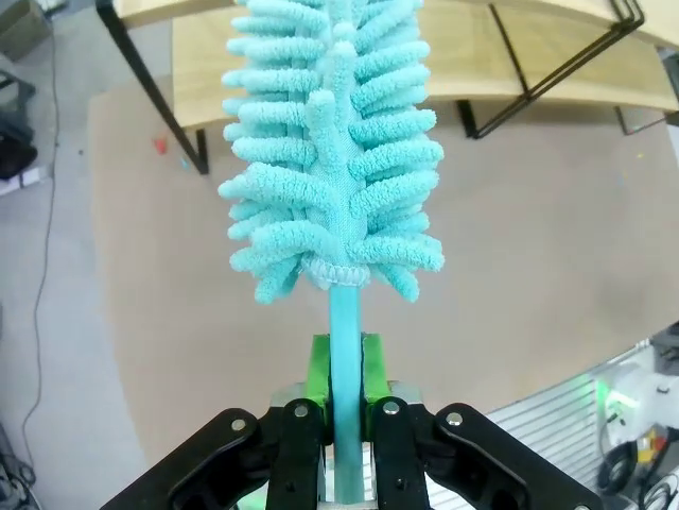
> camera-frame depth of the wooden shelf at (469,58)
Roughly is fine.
40 cm
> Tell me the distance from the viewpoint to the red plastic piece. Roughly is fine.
49 cm
